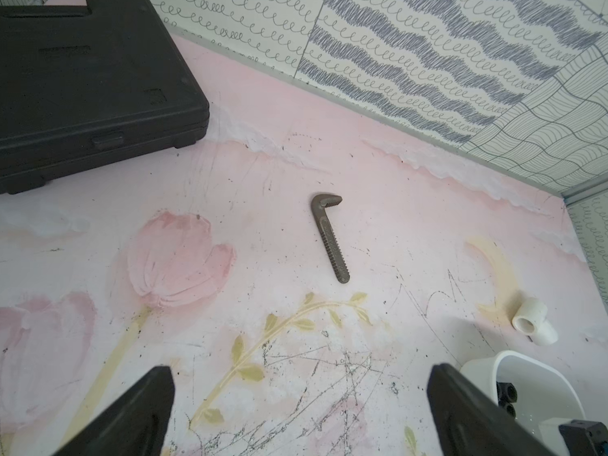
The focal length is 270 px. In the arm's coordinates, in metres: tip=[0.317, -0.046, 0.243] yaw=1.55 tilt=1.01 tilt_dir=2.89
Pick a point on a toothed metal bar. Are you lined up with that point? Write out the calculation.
Toothed metal bar: at (331, 235)
Where the gripper would land if lowered vertically: (223, 385)
Error right in the image ≈ 0.134 m
Error up in the image ≈ 0.190 m
Image right, in the arm's axes = (cos(yaw), sin(yaw)) = (cos(1.55), sin(1.55)) = (0.021, 1.000)
Image up, in the arm's axes = (-sin(yaw), cos(yaw)) = (-1.000, 0.021)
Move = error right × image right + error up × image up = 0.134 × (0.021, 1.000) + 0.190 × (-1.000, 0.021) = (-0.187, 0.138) m
New position = tip + move = (0.317, -0.046) + (-0.187, 0.138) = (0.130, 0.092) m
Length of the move = √((-0.187)² + 0.138²) = 0.232 m
Lined up (within 0.02 m)? 0.232 ≥ 0.02, so no
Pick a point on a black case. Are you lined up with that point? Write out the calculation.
Black case: at (43, 85)
Where the gripper would land if lowered vertically: (223, 385)
Error right in the image ≈ -0.230 m
Error up in the image ≈ 0.259 m
Image right, in the arm's axes = (cos(yaw), sin(yaw)) = (cos(1.55), sin(1.55)) = (0.021, 1.000)
Image up, in the arm's axes = (-sin(yaw), cos(yaw)) = (-1.000, 0.021)
Move = error right × image right + error up × image up = -0.230 × (0.021, 1.000) + 0.259 × (-1.000, 0.021) = (-0.264, -0.225) m
New position = tip + move = (0.317, -0.046) + (-0.264, -0.225) = (0.053, -0.271) m
Length of the move = √((-0.264)² + (-0.225)²) = 0.347 m
Lined up (within 0.02 m)? 0.347 ≥ 0.02, so no
